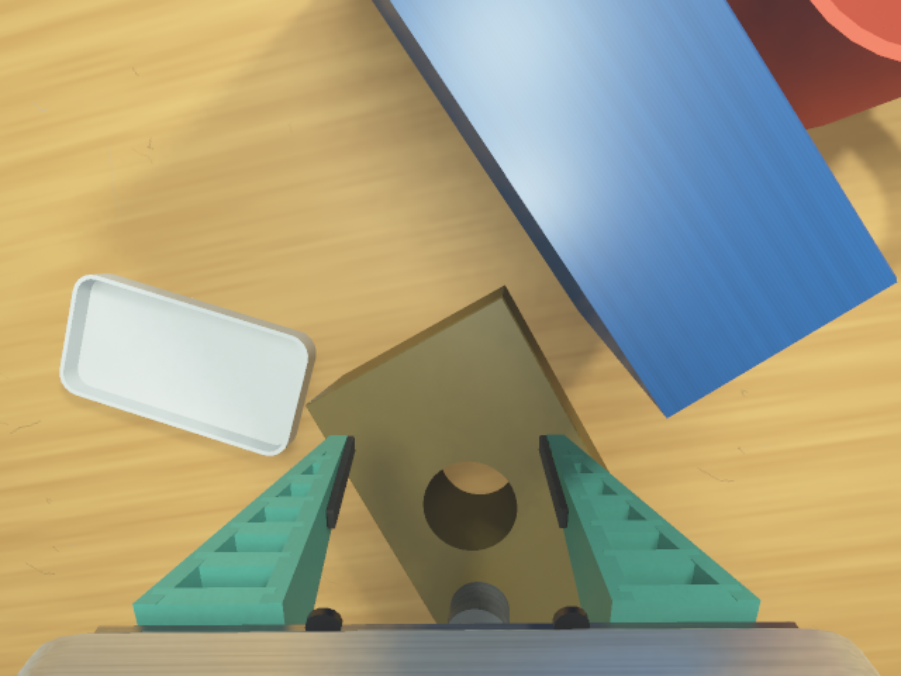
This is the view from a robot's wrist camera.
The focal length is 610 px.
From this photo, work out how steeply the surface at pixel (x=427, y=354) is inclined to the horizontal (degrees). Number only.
0
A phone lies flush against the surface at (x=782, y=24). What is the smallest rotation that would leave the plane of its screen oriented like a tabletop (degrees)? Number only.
90
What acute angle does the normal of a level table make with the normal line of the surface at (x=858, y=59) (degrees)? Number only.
90
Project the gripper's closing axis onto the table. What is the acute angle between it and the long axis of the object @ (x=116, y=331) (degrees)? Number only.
16
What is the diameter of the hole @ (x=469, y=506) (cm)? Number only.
3
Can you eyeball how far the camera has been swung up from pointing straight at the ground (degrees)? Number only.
11
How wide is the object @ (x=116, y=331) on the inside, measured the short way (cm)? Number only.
5
